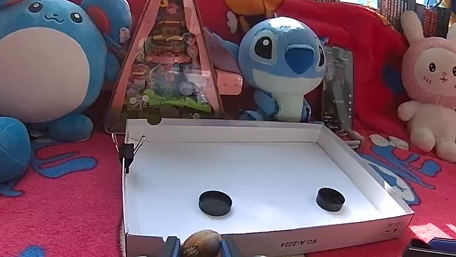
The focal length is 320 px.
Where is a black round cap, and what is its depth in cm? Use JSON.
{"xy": [215, 203], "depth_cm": 32.4}
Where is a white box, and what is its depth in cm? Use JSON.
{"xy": [272, 168], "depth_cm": 41.3}
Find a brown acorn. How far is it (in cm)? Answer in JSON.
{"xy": [200, 249], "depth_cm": 15.1}
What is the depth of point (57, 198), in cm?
30.7
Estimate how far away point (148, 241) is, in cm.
23.4
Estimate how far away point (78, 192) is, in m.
0.32
